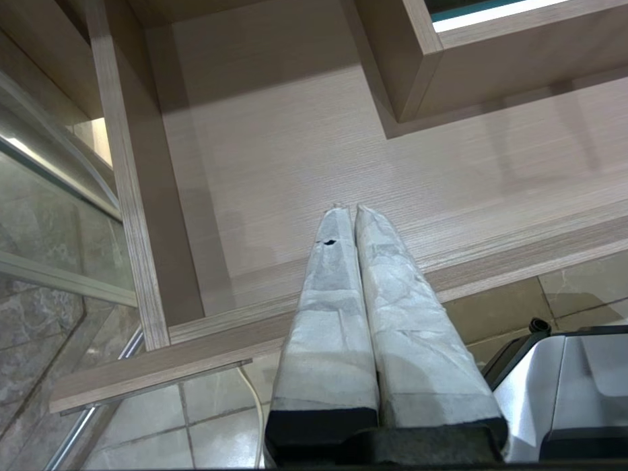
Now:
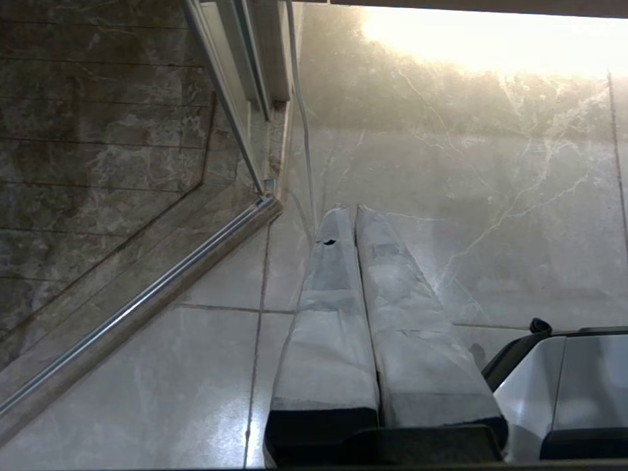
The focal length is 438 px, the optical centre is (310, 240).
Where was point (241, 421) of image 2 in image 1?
out of view
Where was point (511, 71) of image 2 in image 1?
hidden
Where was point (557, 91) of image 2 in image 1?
hidden
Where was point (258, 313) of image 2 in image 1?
[185, 428]
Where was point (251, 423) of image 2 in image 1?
out of view
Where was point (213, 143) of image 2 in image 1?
[88, 265]
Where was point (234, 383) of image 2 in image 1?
out of view
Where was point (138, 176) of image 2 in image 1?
[15, 329]
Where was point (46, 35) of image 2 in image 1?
out of view
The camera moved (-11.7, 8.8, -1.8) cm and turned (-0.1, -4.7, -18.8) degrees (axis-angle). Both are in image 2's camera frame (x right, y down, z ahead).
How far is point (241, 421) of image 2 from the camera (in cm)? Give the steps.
In image 1: out of view, so can't triangulate
Estimated depth: about 56.9 cm
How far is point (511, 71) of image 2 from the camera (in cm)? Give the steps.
In image 1: hidden, so can't triangulate
Estimated depth: about 69.9 cm
